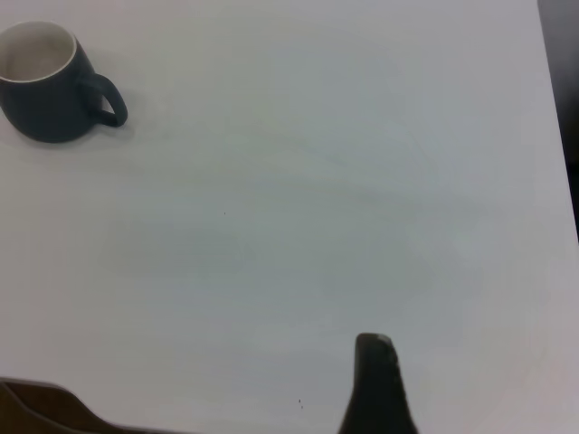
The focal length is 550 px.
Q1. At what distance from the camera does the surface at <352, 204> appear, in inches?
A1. 21.1 inches

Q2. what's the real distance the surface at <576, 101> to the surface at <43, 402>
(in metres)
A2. 0.888 metres

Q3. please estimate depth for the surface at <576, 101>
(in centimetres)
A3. 91.2 centimetres

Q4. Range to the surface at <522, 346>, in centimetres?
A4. 47.4 centimetres

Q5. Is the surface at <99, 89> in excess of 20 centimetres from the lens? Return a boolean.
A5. true

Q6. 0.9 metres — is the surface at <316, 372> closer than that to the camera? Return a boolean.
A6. true

